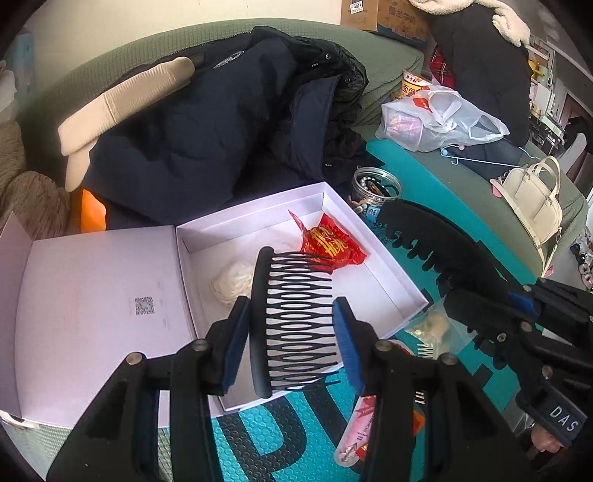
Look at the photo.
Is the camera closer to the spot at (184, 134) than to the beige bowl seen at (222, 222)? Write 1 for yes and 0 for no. I don't see a beige bowl.
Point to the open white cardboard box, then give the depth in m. (372, 240), 0.31 meters
